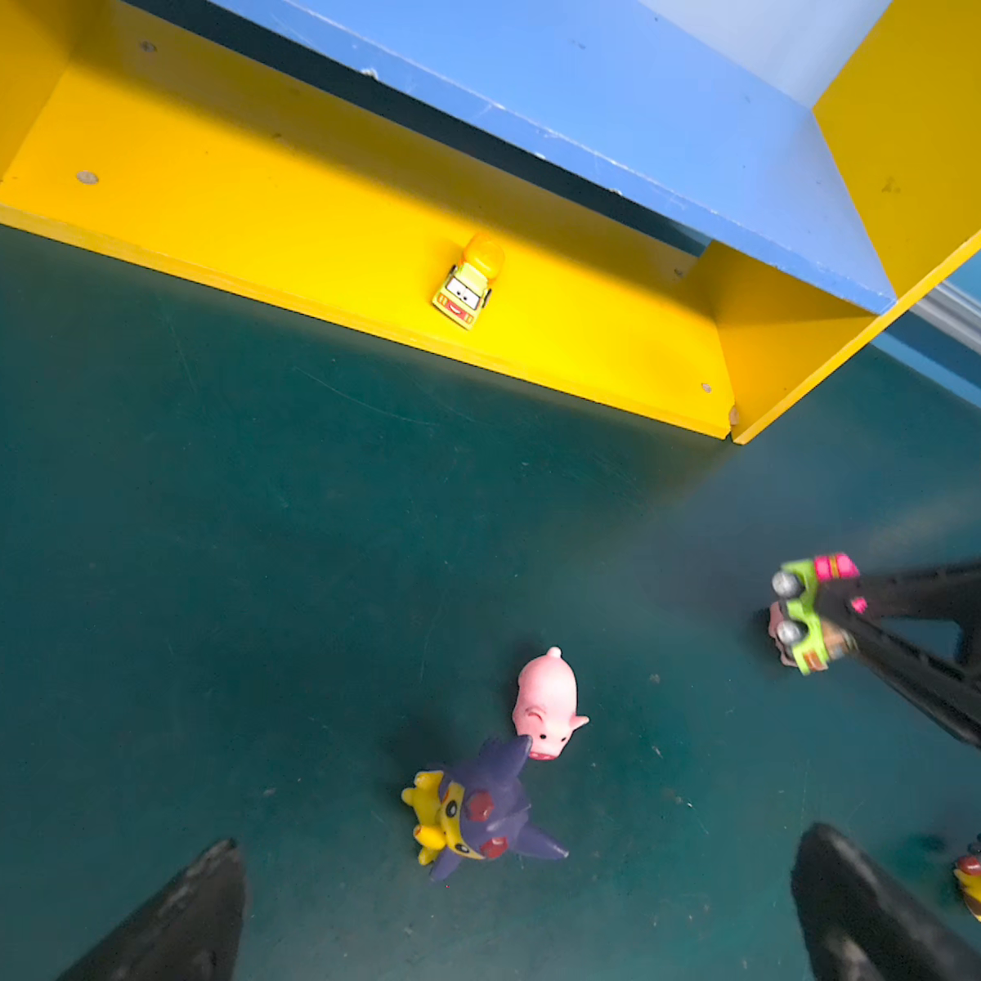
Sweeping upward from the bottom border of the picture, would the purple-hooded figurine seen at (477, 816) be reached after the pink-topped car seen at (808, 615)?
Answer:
No
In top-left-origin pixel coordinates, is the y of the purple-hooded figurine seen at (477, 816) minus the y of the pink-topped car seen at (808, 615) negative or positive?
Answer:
Positive
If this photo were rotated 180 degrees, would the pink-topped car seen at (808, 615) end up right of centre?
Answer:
No
